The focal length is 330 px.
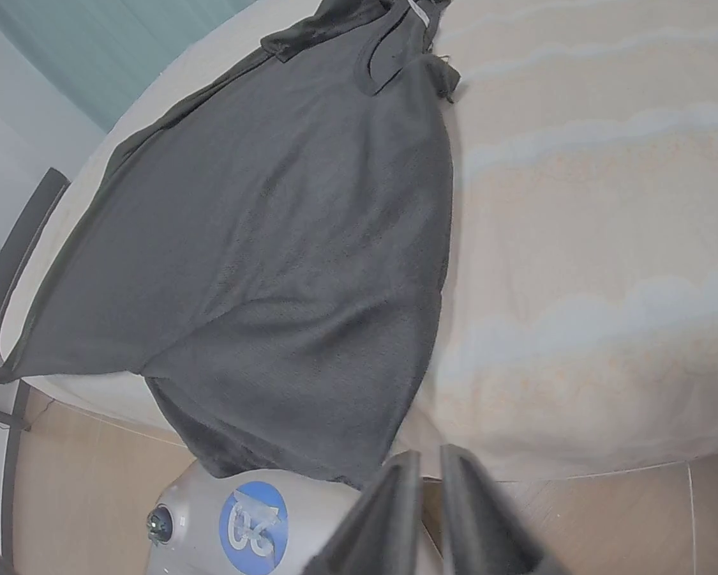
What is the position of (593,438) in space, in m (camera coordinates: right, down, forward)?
(0.082, 0.056, 0.093)

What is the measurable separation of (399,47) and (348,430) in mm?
245

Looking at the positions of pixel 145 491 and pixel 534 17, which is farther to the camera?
pixel 145 491

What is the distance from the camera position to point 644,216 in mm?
83

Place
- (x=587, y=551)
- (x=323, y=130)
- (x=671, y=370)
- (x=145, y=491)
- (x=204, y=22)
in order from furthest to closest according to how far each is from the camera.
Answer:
(x=204, y=22)
(x=145, y=491)
(x=587, y=551)
(x=323, y=130)
(x=671, y=370)

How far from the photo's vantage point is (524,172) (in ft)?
0.378

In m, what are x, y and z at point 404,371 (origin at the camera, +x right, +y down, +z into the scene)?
(0.015, 0.029, 0.110)

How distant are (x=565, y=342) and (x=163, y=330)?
205 millimetres

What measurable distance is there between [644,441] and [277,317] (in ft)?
0.501

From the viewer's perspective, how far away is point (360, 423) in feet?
0.387

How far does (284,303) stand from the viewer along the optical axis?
13.8cm

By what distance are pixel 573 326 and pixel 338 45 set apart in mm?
314

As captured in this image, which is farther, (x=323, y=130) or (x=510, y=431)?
(x=323, y=130)

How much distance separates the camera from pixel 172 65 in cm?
116.5

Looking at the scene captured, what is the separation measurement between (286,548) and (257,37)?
75.6 cm

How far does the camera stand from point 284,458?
0.154 m

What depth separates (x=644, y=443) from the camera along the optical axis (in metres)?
0.088

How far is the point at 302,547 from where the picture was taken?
258mm

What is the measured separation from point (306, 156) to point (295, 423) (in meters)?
0.144

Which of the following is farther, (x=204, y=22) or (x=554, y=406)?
(x=204, y=22)

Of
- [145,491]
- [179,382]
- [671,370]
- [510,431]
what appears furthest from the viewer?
[145,491]

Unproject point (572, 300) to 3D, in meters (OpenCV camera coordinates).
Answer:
(0.066, 0.004, 0.089)

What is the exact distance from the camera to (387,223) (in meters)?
0.131
